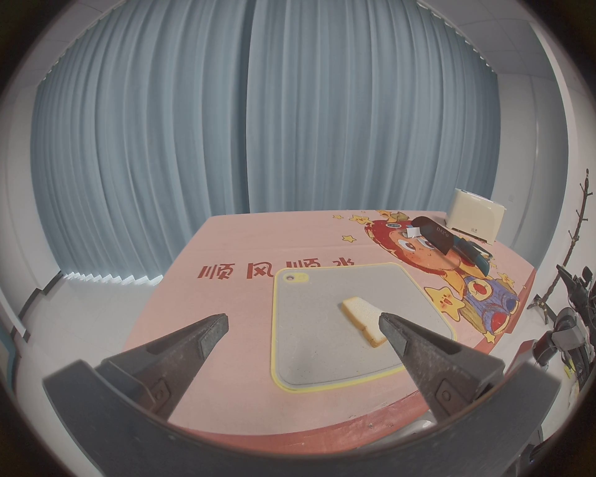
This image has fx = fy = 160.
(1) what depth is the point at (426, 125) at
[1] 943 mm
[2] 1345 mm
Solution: 1
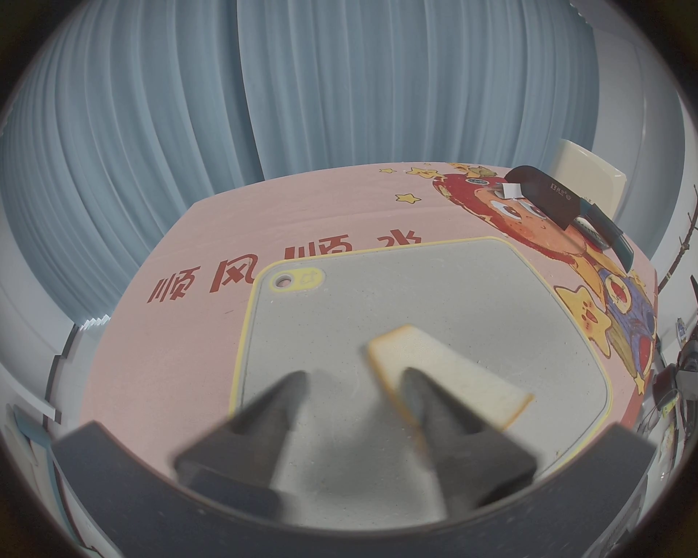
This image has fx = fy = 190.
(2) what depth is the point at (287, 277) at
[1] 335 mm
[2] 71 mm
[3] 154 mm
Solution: 3
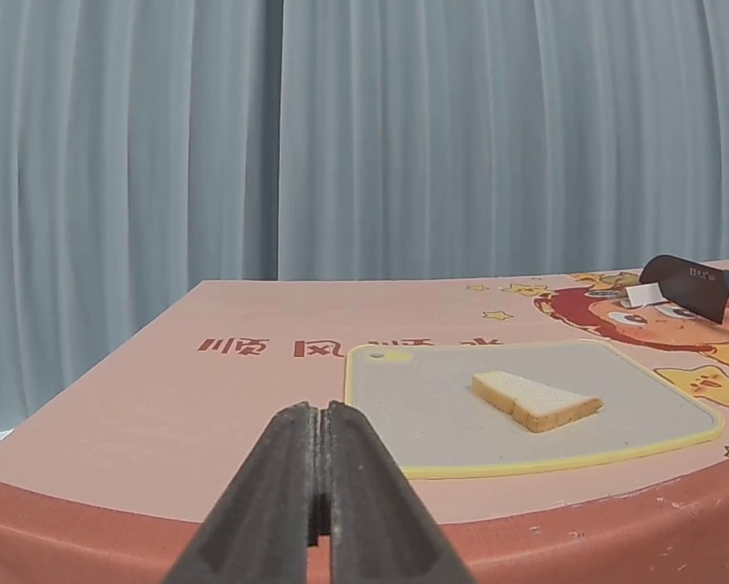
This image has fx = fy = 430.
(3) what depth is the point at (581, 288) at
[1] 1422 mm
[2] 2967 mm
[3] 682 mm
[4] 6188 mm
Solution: 3
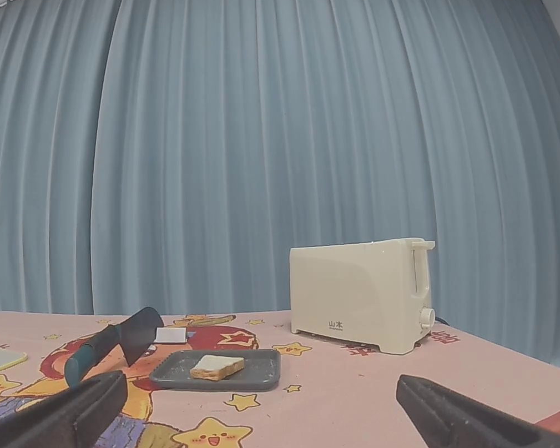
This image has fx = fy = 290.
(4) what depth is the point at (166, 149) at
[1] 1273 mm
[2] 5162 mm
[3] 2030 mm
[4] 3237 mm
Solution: 1
